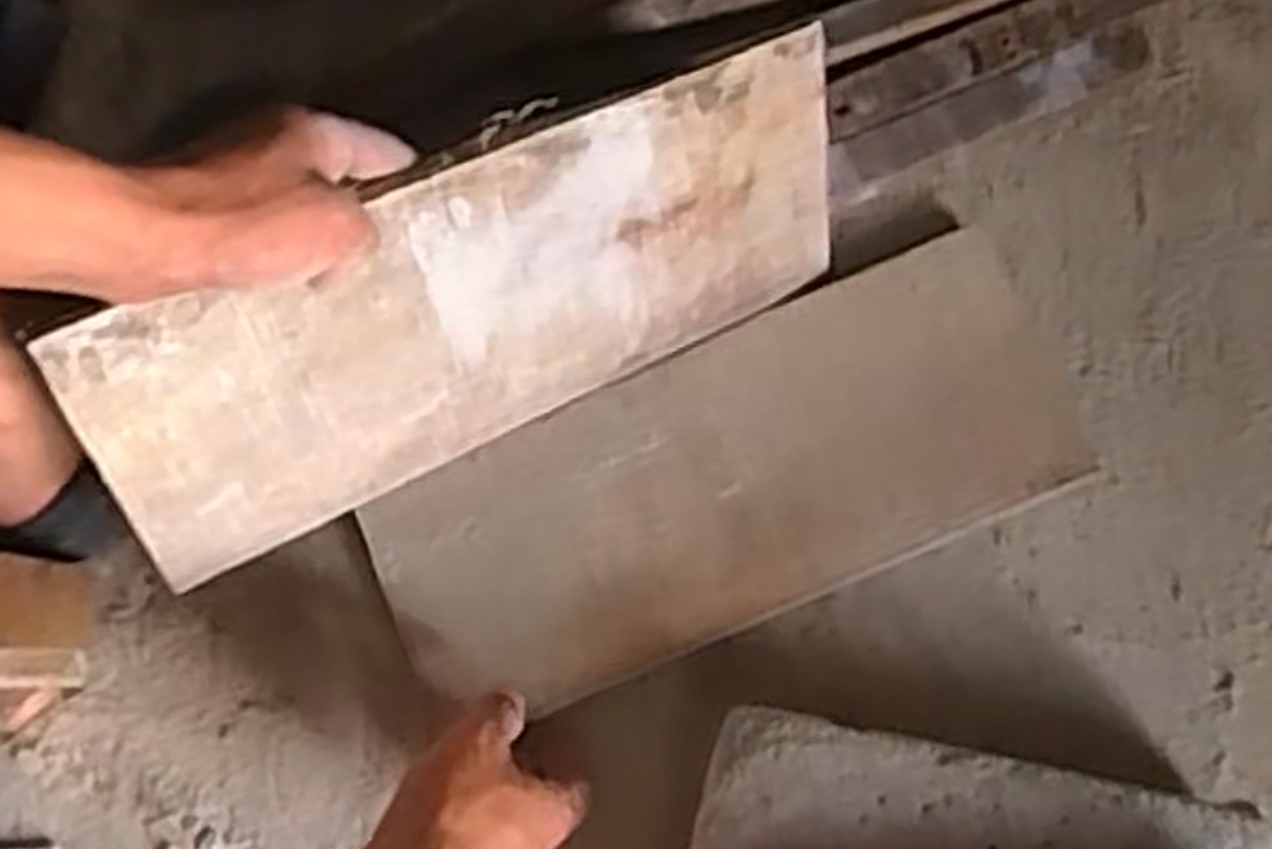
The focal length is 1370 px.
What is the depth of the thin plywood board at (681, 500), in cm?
69.2
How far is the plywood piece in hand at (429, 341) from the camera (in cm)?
60.9
